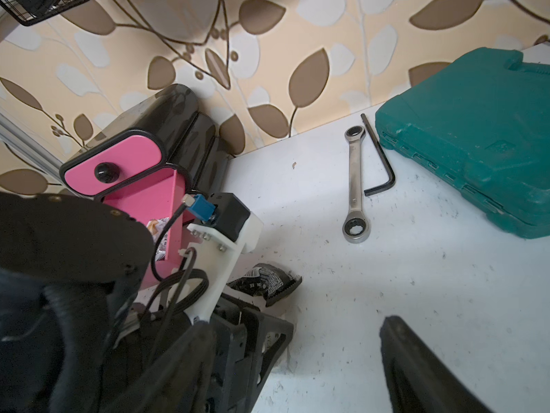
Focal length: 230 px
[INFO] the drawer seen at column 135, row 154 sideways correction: 0.27 metres to the left.
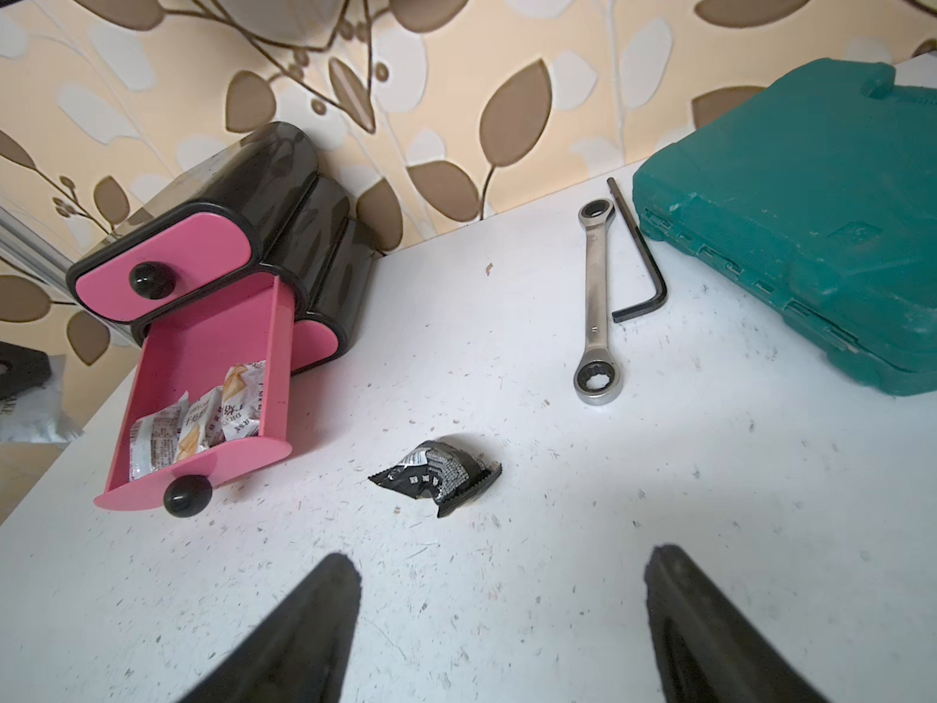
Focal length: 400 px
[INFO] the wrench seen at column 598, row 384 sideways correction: 0.07 metres to the right.
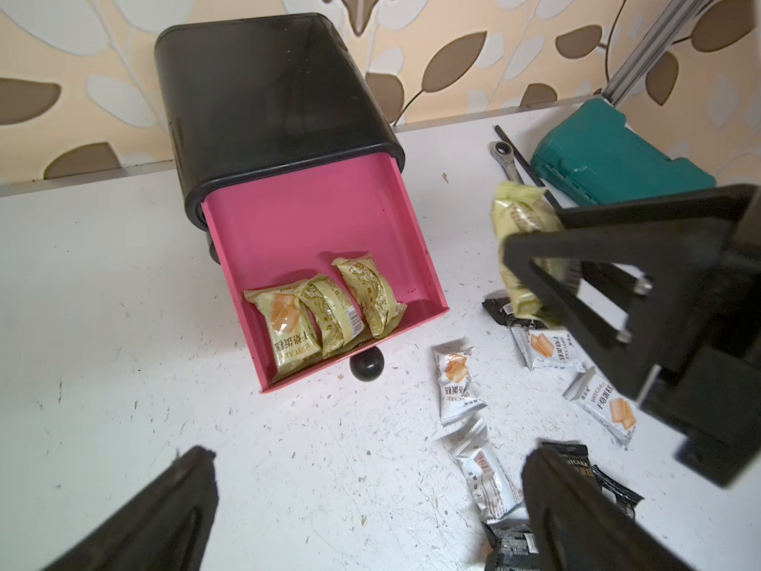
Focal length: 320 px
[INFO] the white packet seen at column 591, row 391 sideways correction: 0.27 metres to the right.
